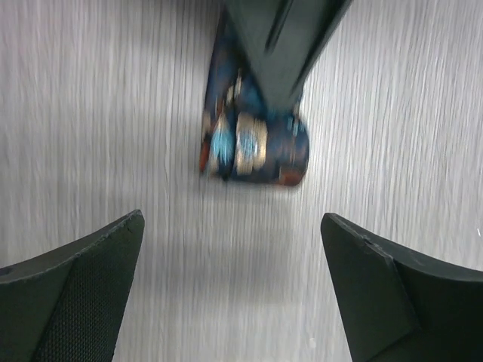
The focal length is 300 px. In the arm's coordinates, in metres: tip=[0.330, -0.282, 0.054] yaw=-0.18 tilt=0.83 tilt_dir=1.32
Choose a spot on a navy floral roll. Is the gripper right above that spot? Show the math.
Navy floral roll: pixel (253, 143)
Going straight down, the gripper lands at: (231, 208)
Error right in the picture ~ 0.009 m
Error up in the picture ~ 0.038 m
Picture right, in the arm's axes = (cos(yaw), sin(yaw)) = (cos(-0.18), sin(-0.18)) = (0.984, -0.179)
Picture up, in the arm's axes = (-sin(yaw), cos(yaw)) = (0.179, 0.984)
Move = error right * picture right + error up * picture up = 0.009 * (0.984, -0.179) + 0.038 * (0.179, 0.984) = (0.016, 0.036) m
Goal = tip + move = (0.330, -0.282) + (0.016, 0.036) = (0.346, -0.246) m
Length of the move = sqrt(0.016**2 + 0.036**2) = 0.039 m
Lined up (within 0.02 m)? 0.039 >= 0.02, so no
